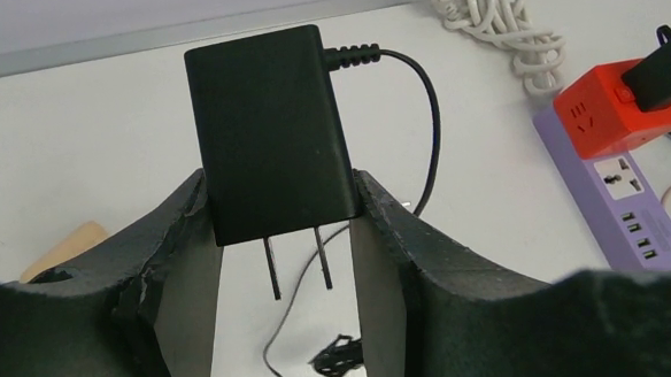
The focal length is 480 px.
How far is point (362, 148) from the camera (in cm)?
47.7
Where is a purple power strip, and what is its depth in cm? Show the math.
Position in the image: (630, 223)
Edges: (579, 208), (640, 171)
Size in the image = sqrt((640 - 579)^2 + (208 - 171)^2) = 71 px
True size ≈ 6.0 cm
Distance from the camera = focal length * true size / size in the image = 480 * 6.0 / 71 = 40.6 cm
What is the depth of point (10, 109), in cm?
45.9
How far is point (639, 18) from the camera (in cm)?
57.3
